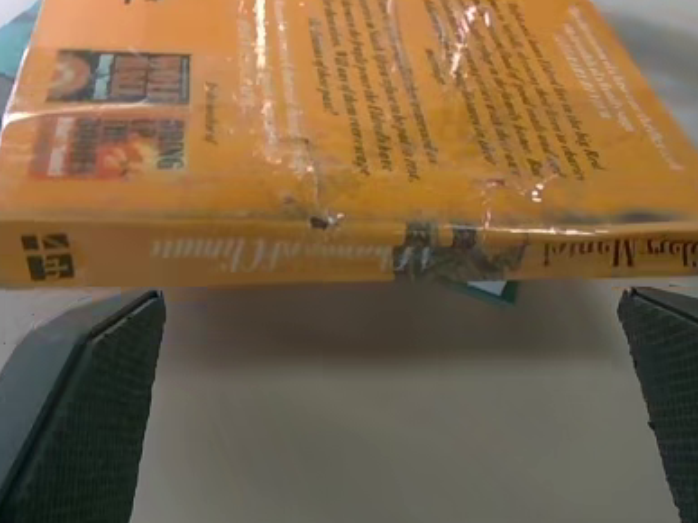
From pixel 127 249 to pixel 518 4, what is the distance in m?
0.204

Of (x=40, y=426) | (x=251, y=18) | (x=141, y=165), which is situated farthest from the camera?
(x=251, y=18)

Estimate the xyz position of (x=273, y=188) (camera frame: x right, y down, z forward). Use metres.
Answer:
(-0.022, -0.022, 0.211)

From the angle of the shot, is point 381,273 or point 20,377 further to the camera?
point 381,273

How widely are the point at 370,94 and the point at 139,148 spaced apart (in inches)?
3.25

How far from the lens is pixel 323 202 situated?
0.688 ft

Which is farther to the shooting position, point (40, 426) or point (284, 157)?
point (284, 157)

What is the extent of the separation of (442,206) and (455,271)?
2.0 cm

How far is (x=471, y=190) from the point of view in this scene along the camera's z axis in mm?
223

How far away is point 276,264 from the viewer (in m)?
0.209

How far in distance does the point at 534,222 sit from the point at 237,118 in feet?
0.327

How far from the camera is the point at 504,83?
0.265 m

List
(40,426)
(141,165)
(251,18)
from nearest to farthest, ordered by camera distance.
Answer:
1. (40,426)
2. (141,165)
3. (251,18)

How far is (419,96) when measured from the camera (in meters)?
0.253

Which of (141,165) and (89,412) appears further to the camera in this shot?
(141,165)

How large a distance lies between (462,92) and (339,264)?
0.089 meters

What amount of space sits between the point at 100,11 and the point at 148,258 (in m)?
0.118

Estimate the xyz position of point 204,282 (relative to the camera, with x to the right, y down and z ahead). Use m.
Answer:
(-0.043, 0.006, 0.209)

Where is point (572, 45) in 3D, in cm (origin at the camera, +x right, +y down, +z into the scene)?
(9.0, -8.7, 29.0)

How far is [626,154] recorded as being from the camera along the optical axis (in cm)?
24.8

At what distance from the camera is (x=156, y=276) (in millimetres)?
206

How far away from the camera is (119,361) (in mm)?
83

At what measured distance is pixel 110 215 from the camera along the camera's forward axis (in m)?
0.195
